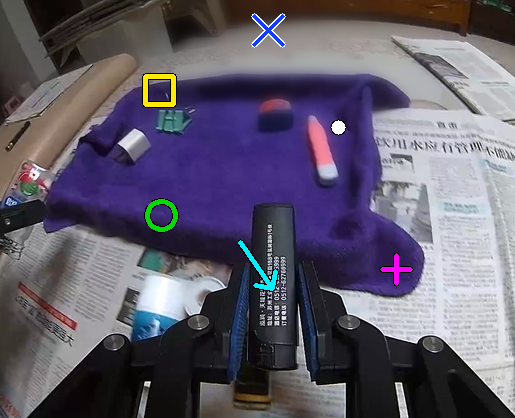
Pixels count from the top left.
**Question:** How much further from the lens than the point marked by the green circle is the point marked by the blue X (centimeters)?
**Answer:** 143.4 cm

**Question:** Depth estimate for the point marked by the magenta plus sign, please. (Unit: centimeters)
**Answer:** 16.6 cm

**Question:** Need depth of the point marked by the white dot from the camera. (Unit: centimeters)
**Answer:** 26.5 cm

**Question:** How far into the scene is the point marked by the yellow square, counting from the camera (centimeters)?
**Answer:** 34.7 cm

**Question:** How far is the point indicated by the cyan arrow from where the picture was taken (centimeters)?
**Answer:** 11.0 cm

